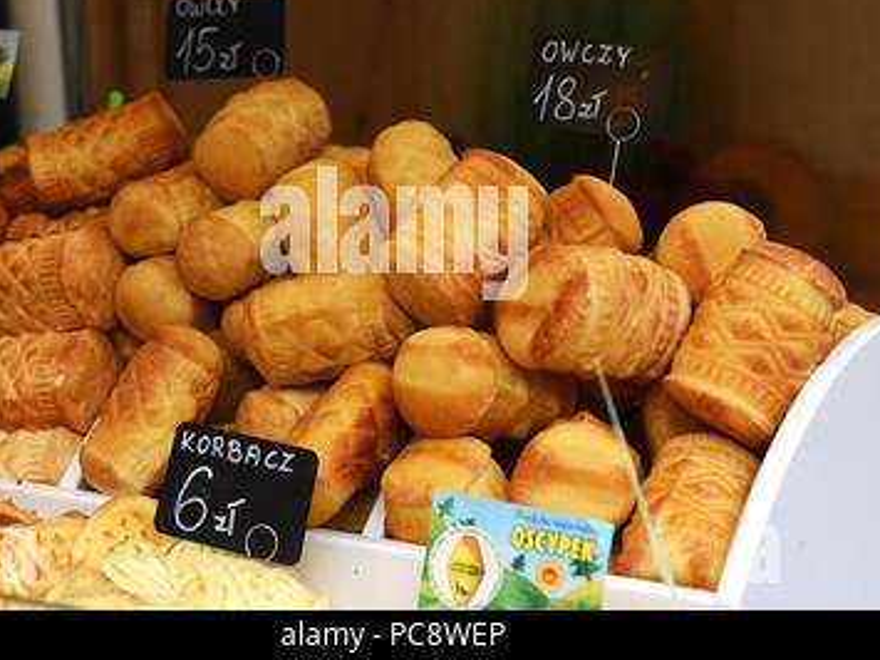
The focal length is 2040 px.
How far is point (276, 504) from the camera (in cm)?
110.9
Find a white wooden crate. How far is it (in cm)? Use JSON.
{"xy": [794, 509], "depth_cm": 104.8}
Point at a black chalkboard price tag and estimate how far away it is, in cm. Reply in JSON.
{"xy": [236, 492], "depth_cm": 111.9}
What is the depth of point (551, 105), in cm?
124.7
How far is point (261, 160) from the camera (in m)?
1.297
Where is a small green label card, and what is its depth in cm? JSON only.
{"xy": [511, 557], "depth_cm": 104.2}
